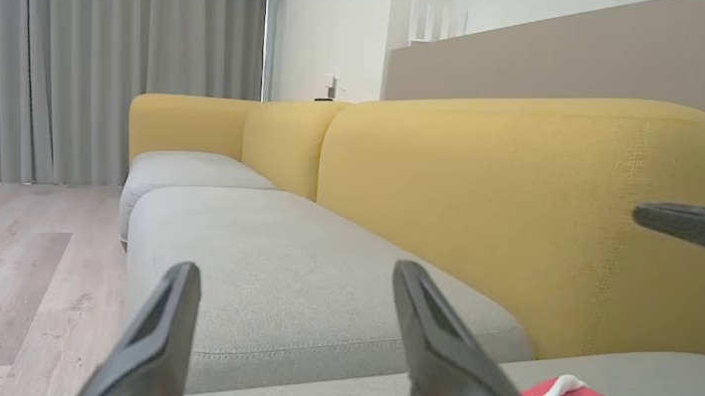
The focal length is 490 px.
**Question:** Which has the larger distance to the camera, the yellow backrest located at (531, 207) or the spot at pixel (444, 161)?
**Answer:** The spot at pixel (444, 161).

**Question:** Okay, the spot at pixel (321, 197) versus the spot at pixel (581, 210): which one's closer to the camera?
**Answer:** The spot at pixel (581, 210).

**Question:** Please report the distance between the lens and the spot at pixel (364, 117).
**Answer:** 1.47 m.

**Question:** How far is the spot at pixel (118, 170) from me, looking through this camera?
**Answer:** 3.28 m.

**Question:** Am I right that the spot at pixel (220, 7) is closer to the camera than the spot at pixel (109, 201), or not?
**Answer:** No.

